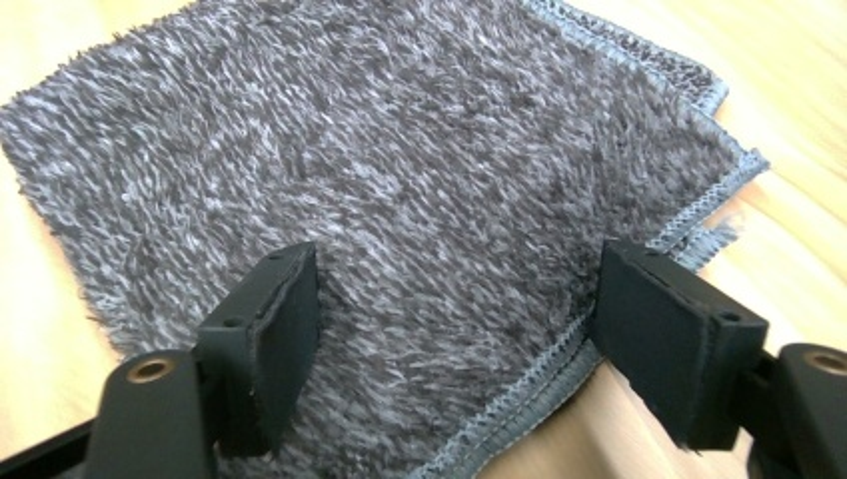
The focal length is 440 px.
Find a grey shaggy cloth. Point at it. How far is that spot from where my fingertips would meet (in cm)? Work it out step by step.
Where the fingertips would meet: at (457, 264), depth ≈ 11.2 cm
Grey shaggy cloth: at (446, 136), depth ≈ 11.4 cm
Forward = object depth − fingertip depth = 11.4 − 11.2 = 0.2 cm
Right of the fingertips ≈ -0.3 cm
Down from the fingertips ≈ -3.4 cm
Total distance = √(forward² + right² + down²) = √(0.2² + (-0.3)² + (-3.4)²) = 3.4 cm
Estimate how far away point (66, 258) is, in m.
0.103
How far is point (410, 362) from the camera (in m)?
0.089
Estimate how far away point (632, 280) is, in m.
0.079
